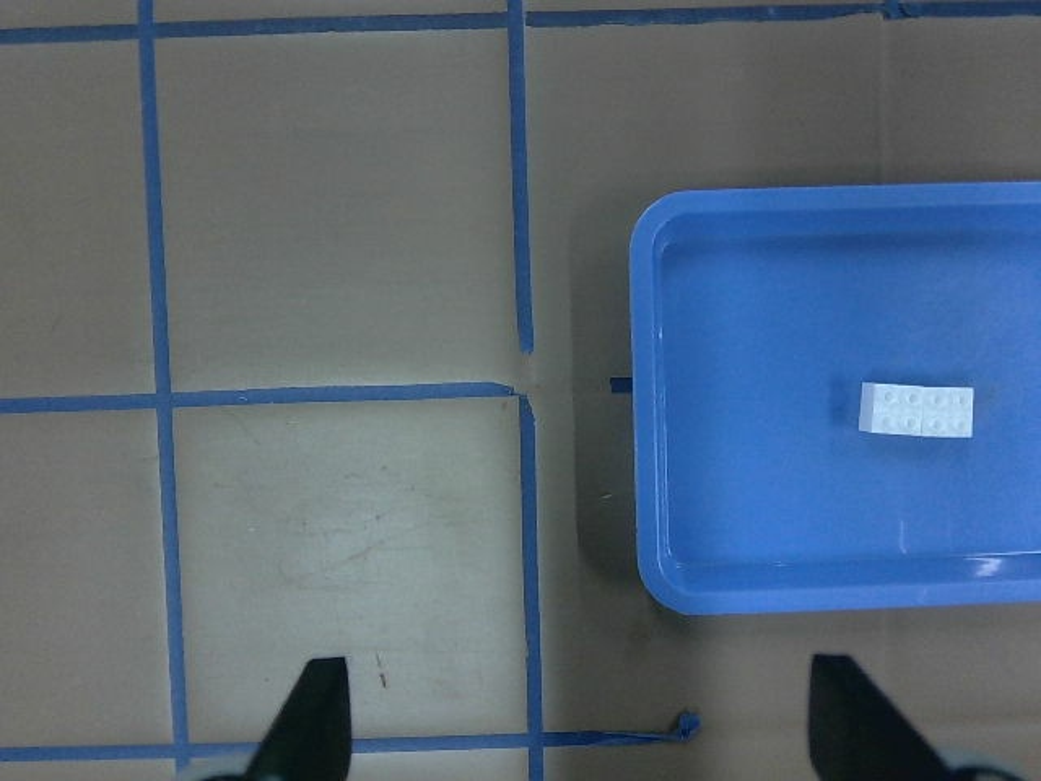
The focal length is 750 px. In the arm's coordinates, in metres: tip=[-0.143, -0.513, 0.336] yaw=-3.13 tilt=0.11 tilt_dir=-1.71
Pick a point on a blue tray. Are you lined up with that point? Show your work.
Blue tray: pixel (778, 300)
Where the gripper would land: (539, 477)
Offset right in the image ≈ 0.159 m
Offset up in the image ≈ 0.115 m
Image right, in the arm's axes = (cos(yaw), sin(yaw)) = (cos(-3.13), sin(-3.13)) = (-1.000, -0.012)
Image up, in the arm's axes = (-sin(yaw), cos(yaw)) = (0.012, -1.000)
Move = offset right * image right + offset up * image up = 0.159 * (-1.000, -0.012) + 0.115 * (0.012, -1.000) = (-0.158, -0.117) m
Goal = tip + move = (-0.143, -0.513) + (-0.158, -0.117) = (-0.301, -0.630) m
Distance to move = sqrt((-0.158)^2 + (-0.117)^2) = 0.197 m
Lined up (within 0.02 m)? 0.197 >= 0.02, so no
